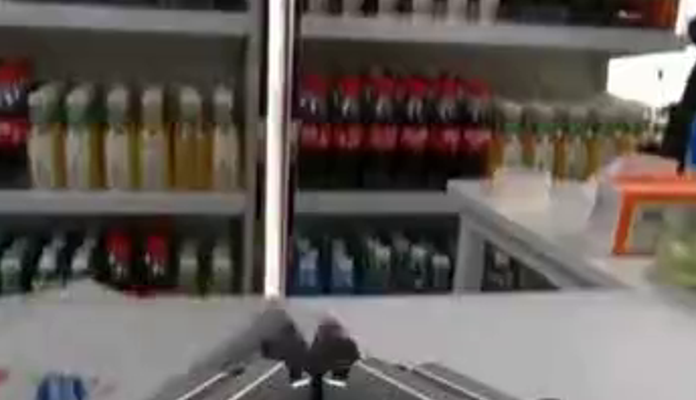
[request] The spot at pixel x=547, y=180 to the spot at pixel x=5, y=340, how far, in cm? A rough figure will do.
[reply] 93 cm.
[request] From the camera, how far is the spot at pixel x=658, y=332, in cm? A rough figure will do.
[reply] 63 cm.
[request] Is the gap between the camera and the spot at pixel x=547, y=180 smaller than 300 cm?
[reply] Yes.
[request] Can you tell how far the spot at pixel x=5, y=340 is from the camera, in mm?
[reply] 509 mm.
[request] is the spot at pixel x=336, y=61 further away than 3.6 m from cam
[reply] No.
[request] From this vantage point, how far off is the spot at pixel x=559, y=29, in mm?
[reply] 1451 mm.
